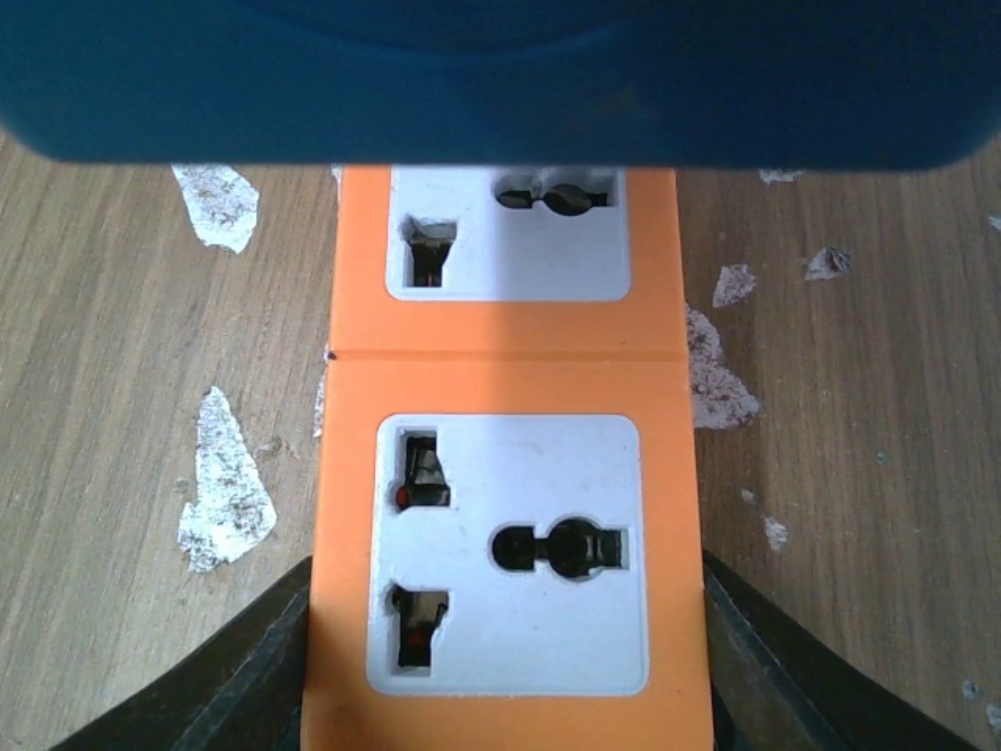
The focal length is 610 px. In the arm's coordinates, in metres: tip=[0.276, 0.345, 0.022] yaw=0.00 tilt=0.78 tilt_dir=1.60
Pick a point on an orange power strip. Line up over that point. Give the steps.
Orange power strip: pixel (509, 668)
Going straight down, the gripper lands at: (506, 588)
Error right in the image ≈ 0.001 m
Error up in the image ≈ -0.009 m
Image right, in the arm's axes = (cos(yaw), sin(yaw)) = (cos(0.00), sin(0.00)) = (1.000, 0.000)
Image up, in the arm's axes = (-sin(yaw), cos(yaw)) = (0.000, 1.000)
Move = error right × image right + error up × image up = 0.001 × (1.000, 0.000) + (-0.009) × (0.000, 1.000) = (0.001, -0.009) m
Goal = tip + move = (0.276, 0.345) + (0.001, -0.009) = (0.277, 0.336) m
Distance to move = √(0.001² + (-0.009)²) = 0.009 m
Lined up before moving (within 0.02 m)? 0.009 < 0.02, so yes
